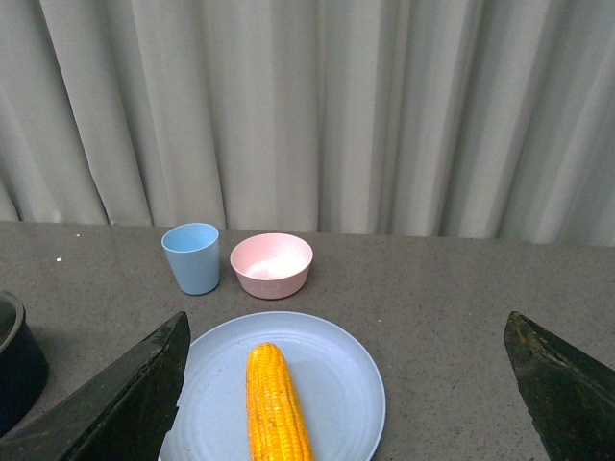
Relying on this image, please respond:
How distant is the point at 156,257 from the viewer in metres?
0.638

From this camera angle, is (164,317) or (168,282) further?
(168,282)

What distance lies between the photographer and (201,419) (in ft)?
1.225

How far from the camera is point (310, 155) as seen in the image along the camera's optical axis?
25.24 inches

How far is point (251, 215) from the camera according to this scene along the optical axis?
70.7cm

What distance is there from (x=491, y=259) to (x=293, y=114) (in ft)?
1.309

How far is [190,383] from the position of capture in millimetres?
403

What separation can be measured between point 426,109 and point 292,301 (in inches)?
14.38

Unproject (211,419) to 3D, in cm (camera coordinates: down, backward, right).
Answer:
(18.1, -37.4, -9.5)

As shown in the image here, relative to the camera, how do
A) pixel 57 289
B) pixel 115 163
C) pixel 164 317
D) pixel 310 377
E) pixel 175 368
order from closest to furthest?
pixel 175 368 < pixel 310 377 < pixel 164 317 < pixel 57 289 < pixel 115 163

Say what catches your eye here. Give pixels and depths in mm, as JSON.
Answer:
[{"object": "corn", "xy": [277, 404], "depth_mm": 341}]

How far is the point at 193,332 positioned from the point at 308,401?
0.182 metres

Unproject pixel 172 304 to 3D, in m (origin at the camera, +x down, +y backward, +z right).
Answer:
(0.098, -0.535, -0.190)

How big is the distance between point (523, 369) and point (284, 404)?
28.8 cm

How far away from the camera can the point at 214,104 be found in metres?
0.612

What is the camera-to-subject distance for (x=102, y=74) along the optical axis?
573mm

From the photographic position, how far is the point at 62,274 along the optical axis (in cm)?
60.1

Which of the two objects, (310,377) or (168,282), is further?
(168,282)
